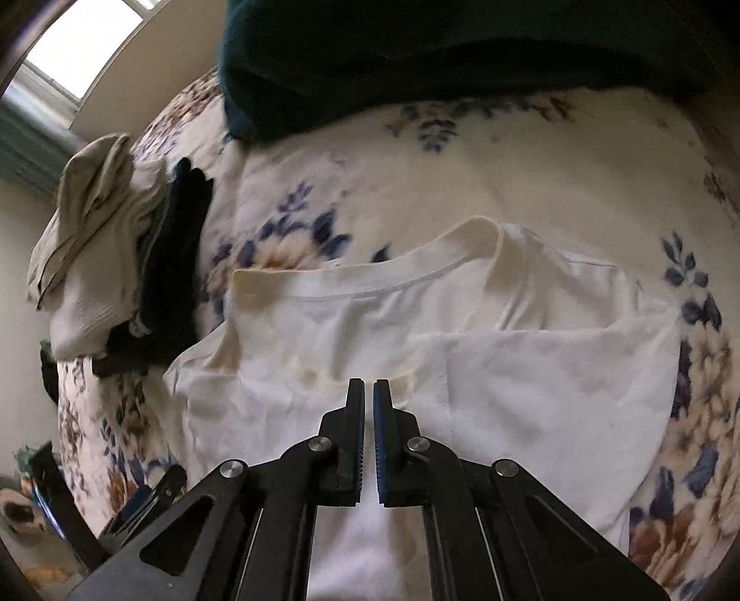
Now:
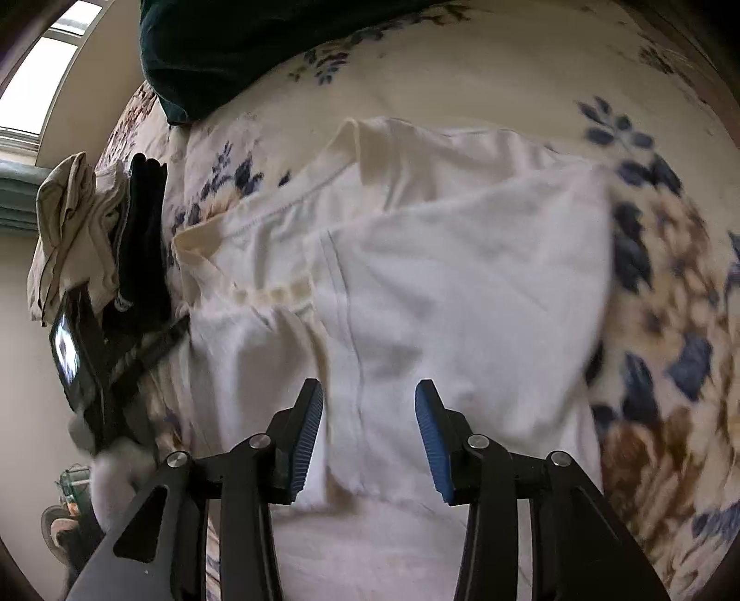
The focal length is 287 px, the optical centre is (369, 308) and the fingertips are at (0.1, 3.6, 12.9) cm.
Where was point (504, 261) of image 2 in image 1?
[599, 396]
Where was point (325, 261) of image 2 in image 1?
[436, 369]
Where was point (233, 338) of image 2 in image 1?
[295, 427]
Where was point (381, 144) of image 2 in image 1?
[517, 257]
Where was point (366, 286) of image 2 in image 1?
[472, 403]
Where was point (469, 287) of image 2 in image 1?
[568, 417]
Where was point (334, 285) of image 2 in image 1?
[438, 395]
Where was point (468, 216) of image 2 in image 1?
[581, 350]
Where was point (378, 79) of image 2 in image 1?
[492, 167]
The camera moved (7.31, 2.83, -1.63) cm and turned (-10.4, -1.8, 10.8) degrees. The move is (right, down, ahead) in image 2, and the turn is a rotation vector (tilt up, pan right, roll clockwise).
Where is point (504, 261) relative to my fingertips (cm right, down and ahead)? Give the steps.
Match in image 1: (599, 396)
Lens distortion: too large to triangulate
Estimated depth ~ 13.8 cm
Right of the camera ~ 7.1 cm
Down from the camera ~ -2.5 cm
From the fingertips = (right, down, depth) - fingertips = (7.1, -2.5, 13.8) - (0.1, 3.6, 12.9) = (7.0, -6.1, 0.9) cm
Between the fingers? no
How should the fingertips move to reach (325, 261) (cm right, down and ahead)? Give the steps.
Match in image 1: (436, 369)
Lens distortion: small
Without the rotation = (436, 369) rotated by (10.4, 1.8, -10.8) degrees = (450, 302)
Parallax in x = 450 - 325 = 125 px
Pixels from centre = 450 - 369 = 81 px
Depth = (focal length * move right - pixels from centre * move ahead) / parallax = (287 * 7.31 - 81 * (-1.63)) / 125 = (2097.97 - (-132.03)) / 125 = 2230 / 125 = 17.8 cm
Right of the camera = (x - centre x) * depth / focal length = (325 - 369) * 17.8 / 287 = -2.7 cm
Down from the camera = (y - centre y) * depth / focal length = (261 - 308) * 17.8 / 287 = -2.9 cm
From the fingertips = (right, down, depth) - fingertips = (-2.7, -2.9, 17.8) - (0.1, 3.6, 12.9) = (-2.8, -6.5, 4.9) cm
Between the fingers? no
